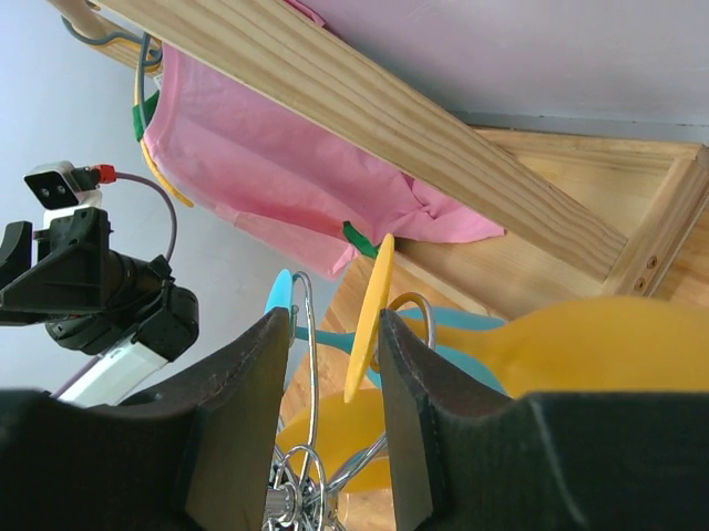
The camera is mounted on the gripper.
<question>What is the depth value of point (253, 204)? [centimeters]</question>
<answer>58.2</answer>
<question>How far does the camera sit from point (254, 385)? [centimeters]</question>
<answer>9.5</answer>
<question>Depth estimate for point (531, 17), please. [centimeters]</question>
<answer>40.7</answer>
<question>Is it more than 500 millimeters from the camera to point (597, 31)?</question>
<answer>no</answer>
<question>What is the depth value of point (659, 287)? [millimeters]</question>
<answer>406</answer>
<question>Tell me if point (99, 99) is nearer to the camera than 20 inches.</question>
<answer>no</answer>
